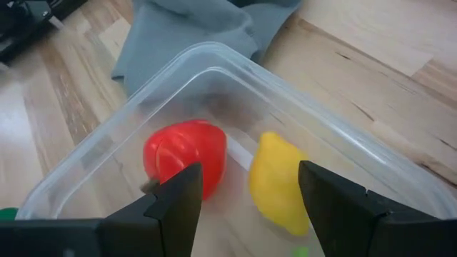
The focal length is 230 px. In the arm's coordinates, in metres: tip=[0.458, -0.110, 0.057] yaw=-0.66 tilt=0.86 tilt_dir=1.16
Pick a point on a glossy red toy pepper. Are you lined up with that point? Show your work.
Glossy red toy pepper: pixel (189, 142)
Spot straight below the gripper: (261, 184)
Offset right in the image ≈ -0.041 m
Offset up in the image ≈ 0.025 m
Image right, in the arm's axes = (cos(yaw), sin(yaw)) = (cos(-0.66), sin(-0.66)) = (0.790, -0.613)
Image up, in the arm's axes = (-sin(yaw), cos(yaw)) = (0.613, 0.790)
Move = offset right × image right + offset up × image up = -0.041 × (0.790, -0.613) + 0.025 × (0.613, 0.790) = (-0.017, 0.045) m
New position = tip + move = (0.458, -0.110) + (-0.017, 0.045) = (0.441, -0.065) m
Length of the move = √((-0.017)² + 0.045²) = 0.048 m
Lined up (within 0.02 m)? 0.048 ≥ 0.02, so no
